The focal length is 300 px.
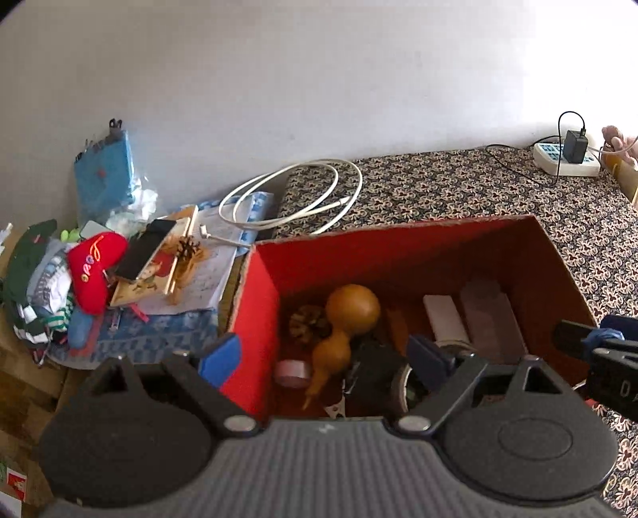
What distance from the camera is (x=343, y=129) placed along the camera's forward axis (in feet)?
1.92

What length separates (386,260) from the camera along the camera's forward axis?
0.967 ft

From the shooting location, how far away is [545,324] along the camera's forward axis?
232 millimetres

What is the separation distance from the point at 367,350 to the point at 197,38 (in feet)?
2.08

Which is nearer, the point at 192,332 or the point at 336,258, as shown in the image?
the point at 336,258

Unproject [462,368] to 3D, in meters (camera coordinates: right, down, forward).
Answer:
(0.044, 0.034, 0.086)

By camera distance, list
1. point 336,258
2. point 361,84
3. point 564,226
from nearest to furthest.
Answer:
point 336,258
point 564,226
point 361,84

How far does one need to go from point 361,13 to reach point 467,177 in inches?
14.91

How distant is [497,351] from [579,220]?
330 millimetres

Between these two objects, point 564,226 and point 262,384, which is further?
point 564,226

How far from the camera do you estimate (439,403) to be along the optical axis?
68 millimetres

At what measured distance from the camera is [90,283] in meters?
0.43

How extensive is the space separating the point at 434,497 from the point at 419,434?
0.02 meters

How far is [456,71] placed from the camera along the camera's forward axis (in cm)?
47.0

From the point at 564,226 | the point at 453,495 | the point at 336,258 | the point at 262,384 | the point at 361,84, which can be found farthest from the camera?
the point at 361,84

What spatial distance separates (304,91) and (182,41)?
0.29 m

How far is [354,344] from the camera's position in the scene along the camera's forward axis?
0.30m

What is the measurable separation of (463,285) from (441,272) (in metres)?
0.04

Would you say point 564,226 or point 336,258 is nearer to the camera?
point 336,258

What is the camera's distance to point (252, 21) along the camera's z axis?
40.8cm

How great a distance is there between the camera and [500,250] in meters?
0.28

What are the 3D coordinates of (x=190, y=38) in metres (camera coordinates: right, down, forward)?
(-0.280, -0.459, 0.419)

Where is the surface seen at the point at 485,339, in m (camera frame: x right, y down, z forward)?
(0.169, 0.080, 0.283)
